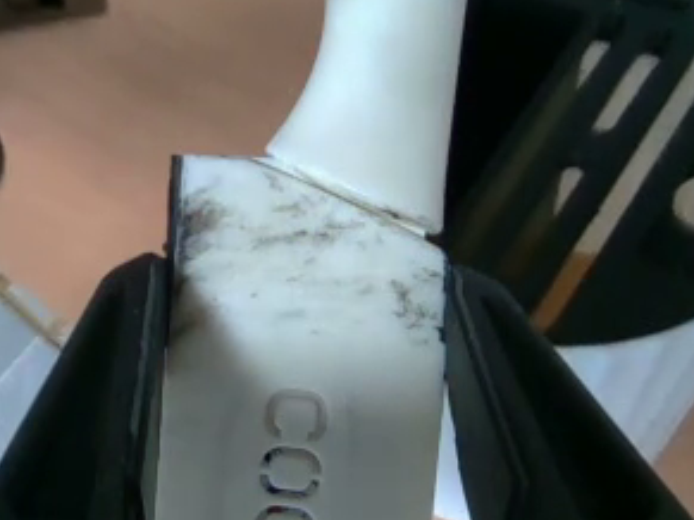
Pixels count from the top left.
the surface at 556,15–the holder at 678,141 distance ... 6.1cm
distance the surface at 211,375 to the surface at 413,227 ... 4.0cm
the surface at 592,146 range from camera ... 24.1cm
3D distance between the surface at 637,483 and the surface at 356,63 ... 7.4cm
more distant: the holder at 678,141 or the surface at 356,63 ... the holder at 678,141
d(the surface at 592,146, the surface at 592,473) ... 16.6cm
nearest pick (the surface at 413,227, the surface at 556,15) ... the surface at 413,227
